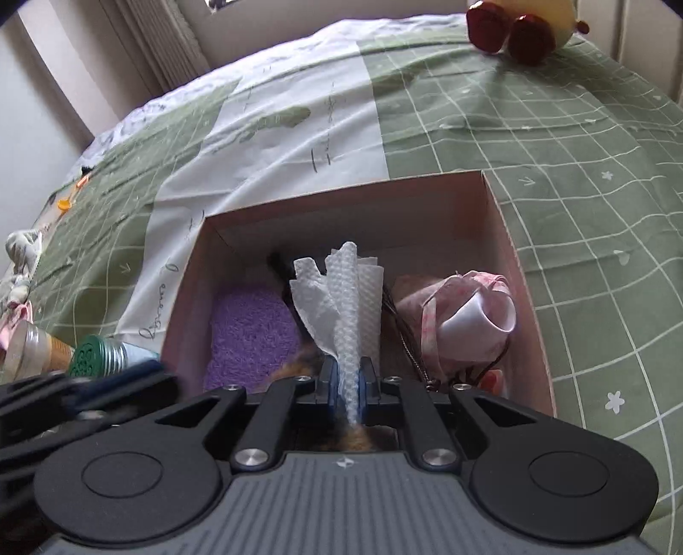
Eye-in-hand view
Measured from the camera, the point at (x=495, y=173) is 9.8 in away.
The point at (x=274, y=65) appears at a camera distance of 24.5 in.
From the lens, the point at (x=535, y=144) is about 10.2 in away.
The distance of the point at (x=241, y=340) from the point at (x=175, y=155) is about 18.2 in.
